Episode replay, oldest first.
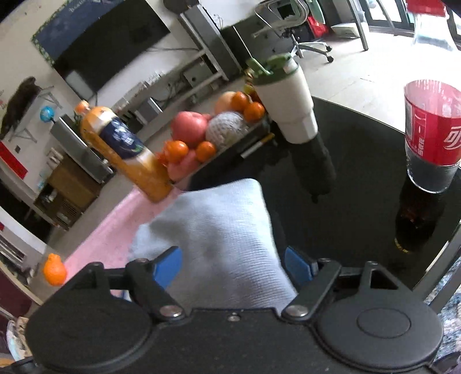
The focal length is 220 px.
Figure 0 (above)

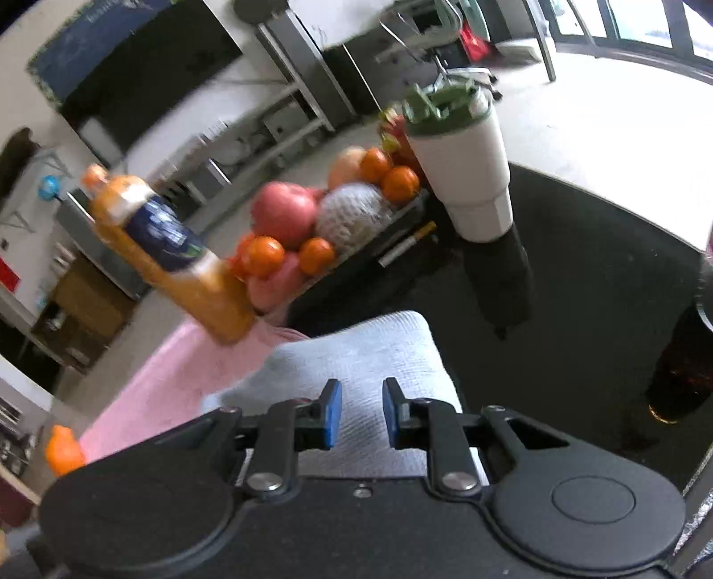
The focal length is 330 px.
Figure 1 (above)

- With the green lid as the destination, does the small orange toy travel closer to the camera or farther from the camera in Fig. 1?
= closer
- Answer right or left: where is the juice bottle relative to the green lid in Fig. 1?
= left
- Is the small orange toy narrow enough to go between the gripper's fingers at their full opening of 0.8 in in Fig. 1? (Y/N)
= N.
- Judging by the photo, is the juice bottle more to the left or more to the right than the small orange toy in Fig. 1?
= left
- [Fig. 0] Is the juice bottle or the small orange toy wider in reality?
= juice bottle
